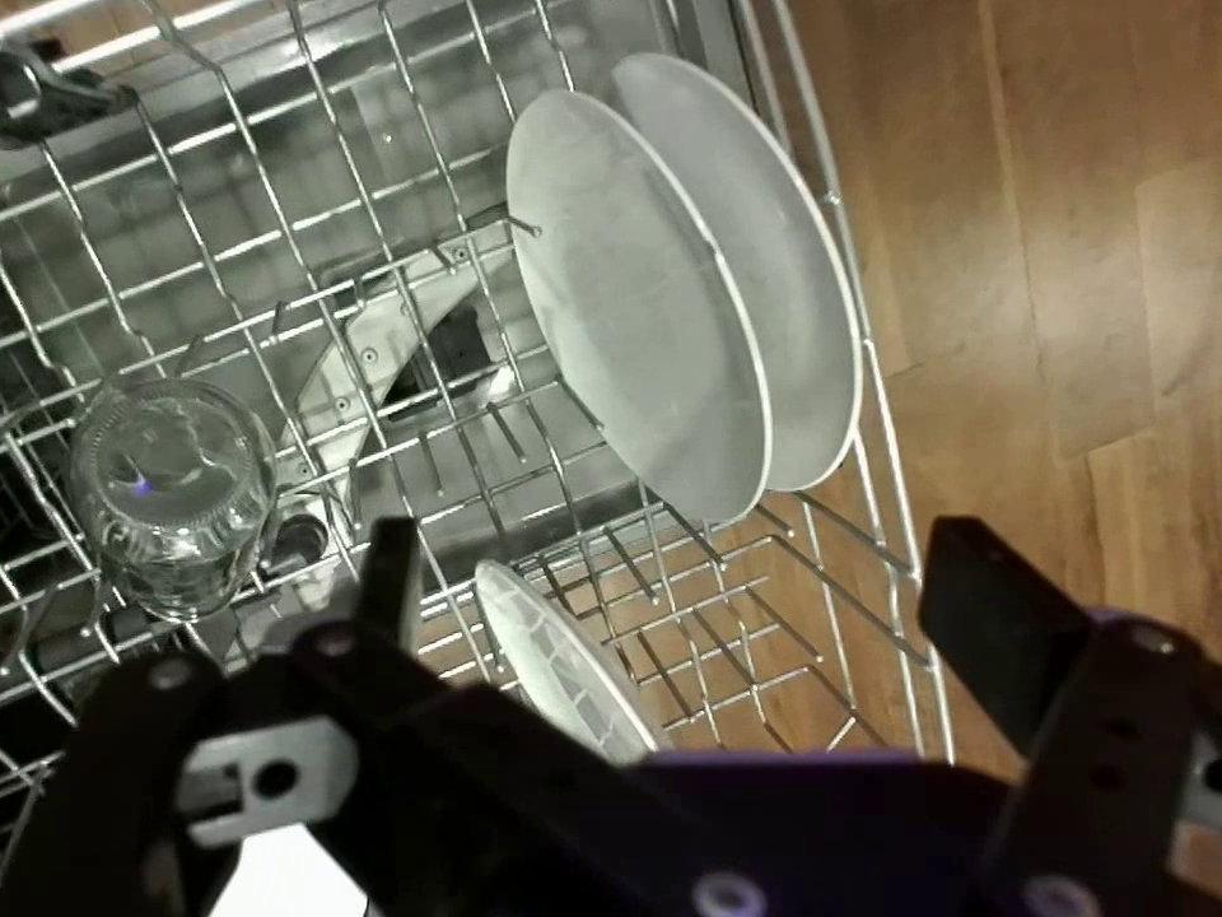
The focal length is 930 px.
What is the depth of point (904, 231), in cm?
112.7
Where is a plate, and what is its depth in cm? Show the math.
Location: (625, 271)
Edge pixels: (537, 97), (739, 517)
Size in the image = sqrt((739 - 537)^2 + (517 - 97)^2) = 466 px
Physical size: about 19.4 cm
Depth = focal length * physical size / size in the image = 930 * 19.4 / 466 = 38.7 cm
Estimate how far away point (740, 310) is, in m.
0.322
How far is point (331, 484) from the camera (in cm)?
52.9
